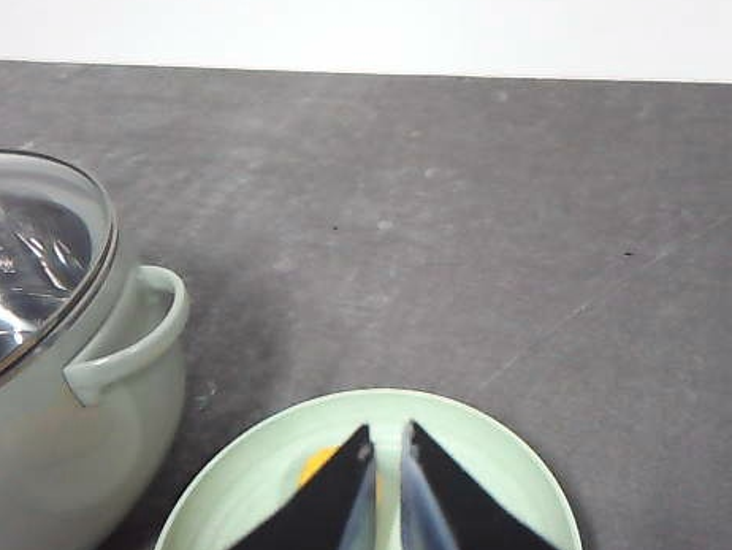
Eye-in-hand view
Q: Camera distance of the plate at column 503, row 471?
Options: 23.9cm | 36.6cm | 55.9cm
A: 36.6cm
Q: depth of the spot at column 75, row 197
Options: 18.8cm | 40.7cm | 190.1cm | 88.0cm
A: 40.7cm
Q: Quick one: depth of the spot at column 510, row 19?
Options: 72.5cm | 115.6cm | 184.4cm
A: 72.5cm
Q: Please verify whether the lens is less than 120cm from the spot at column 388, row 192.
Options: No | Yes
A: Yes
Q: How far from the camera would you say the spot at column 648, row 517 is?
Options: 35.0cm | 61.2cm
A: 35.0cm
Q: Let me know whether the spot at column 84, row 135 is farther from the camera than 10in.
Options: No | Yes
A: Yes
